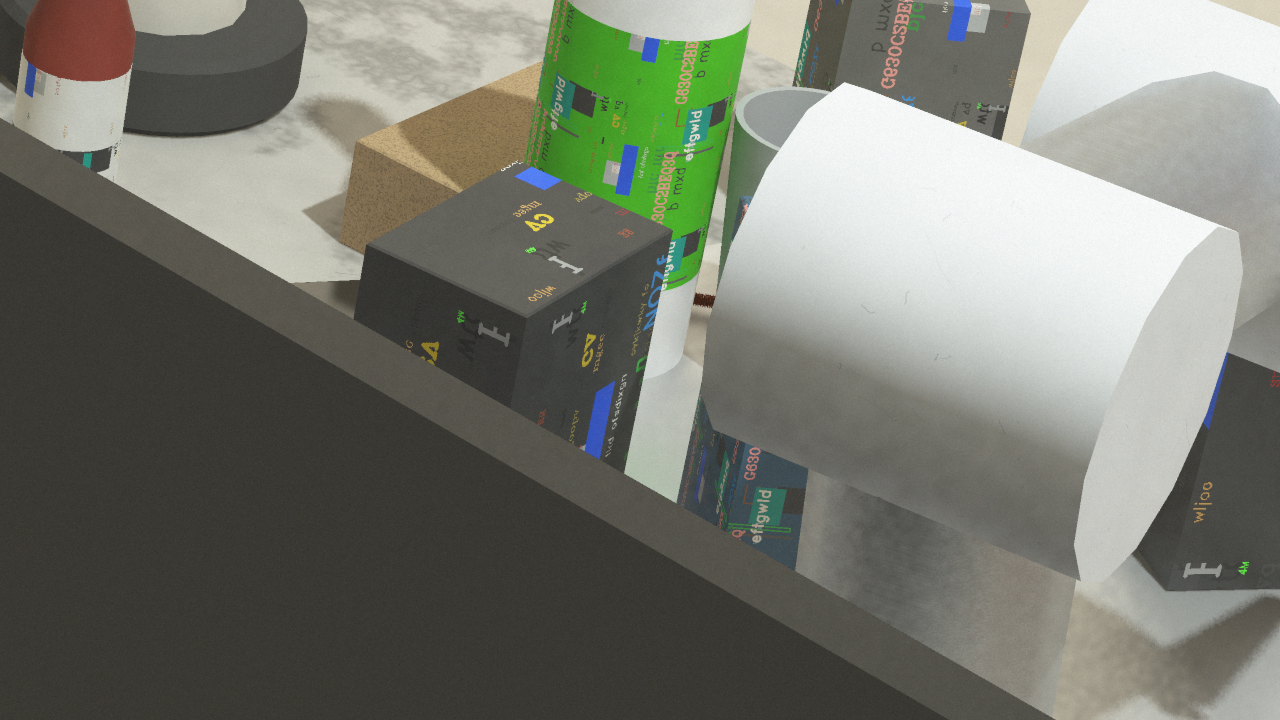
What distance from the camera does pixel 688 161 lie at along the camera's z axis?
204.5 cm

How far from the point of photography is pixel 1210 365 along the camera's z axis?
4.625 feet

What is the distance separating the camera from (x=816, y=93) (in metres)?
2.089

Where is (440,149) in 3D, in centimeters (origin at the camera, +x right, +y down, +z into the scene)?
(-8.0, -8.5, 213.3)

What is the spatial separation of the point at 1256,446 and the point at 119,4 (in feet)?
1.556

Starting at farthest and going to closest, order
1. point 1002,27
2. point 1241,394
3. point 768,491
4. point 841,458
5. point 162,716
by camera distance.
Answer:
1. point 1002,27
2. point 1241,394
3. point 768,491
4. point 841,458
5. point 162,716

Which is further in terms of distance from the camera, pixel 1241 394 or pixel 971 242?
pixel 1241 394

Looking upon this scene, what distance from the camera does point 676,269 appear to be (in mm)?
2072

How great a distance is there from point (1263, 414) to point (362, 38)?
51.3 centimetres

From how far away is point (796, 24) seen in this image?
459.0cm

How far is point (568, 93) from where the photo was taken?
6.682 ft

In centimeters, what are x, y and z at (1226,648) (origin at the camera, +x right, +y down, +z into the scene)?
(22.0, 10.8, 198.8)

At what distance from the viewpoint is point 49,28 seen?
206.9 cm

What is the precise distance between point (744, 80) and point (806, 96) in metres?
0.264

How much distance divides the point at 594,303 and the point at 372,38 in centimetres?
53.2

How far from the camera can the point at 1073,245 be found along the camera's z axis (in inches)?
53.11

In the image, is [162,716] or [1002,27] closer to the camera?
[162,716]

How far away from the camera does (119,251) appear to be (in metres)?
1.252

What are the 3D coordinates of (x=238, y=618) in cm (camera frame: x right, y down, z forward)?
(-9.5, 6.1, 126.1)

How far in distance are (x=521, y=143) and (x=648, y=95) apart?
13.8cm

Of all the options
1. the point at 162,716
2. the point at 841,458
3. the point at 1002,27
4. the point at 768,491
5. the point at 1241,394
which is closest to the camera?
the point at 162,716

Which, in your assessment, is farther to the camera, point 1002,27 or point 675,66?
point 1002,27

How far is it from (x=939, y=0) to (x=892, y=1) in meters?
0.020
